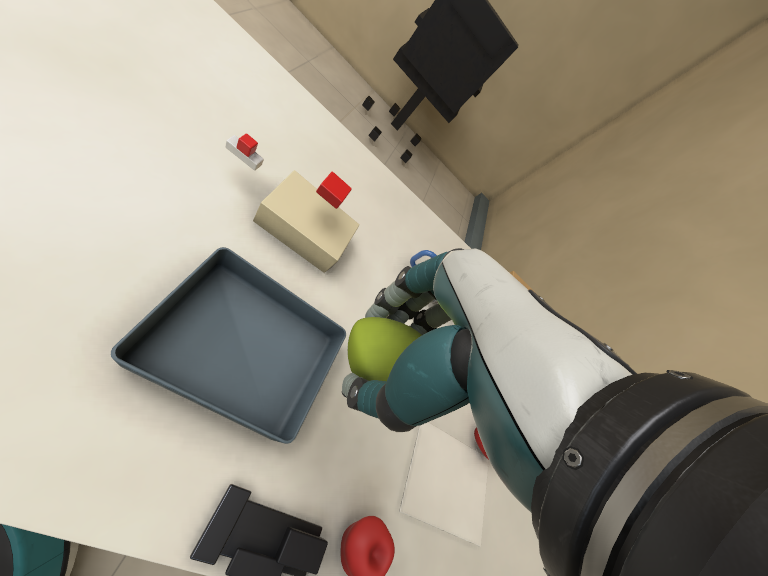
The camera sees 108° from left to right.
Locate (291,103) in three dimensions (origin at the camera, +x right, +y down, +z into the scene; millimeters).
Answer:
(-180, -359, 540)

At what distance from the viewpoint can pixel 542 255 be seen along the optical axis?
1.660 metres

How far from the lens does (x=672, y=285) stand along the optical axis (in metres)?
1.035

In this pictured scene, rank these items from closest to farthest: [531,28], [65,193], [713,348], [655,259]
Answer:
[65,193] → [713,348] → [655,259] → [531,28]

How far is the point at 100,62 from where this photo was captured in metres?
0.363

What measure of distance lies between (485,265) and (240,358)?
0.325 metres

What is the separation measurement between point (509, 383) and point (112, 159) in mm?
479

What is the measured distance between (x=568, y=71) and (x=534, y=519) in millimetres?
2561

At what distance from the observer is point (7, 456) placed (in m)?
0.222

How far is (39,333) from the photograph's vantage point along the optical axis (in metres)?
0.254

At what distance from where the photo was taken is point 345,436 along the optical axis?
1.261 feet

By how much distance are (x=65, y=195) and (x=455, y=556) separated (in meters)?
0.687

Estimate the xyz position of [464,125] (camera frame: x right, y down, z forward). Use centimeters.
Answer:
(64.9, -131.1, 224.0)

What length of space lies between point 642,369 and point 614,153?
56.58 inches

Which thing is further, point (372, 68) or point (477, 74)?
point (372, 68)

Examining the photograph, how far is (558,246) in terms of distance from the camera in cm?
160.3

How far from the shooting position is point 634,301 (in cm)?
110.5

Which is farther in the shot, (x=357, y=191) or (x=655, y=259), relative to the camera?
(x=655, y=259)

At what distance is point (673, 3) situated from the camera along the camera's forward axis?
4.869 ft

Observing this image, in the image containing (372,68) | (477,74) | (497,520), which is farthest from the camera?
(372,68)

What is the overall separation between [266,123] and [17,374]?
454 mm

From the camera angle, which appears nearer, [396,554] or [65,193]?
[65,193]

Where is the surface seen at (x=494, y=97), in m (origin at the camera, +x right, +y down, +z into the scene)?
(0.811, -1.399, 2.040)
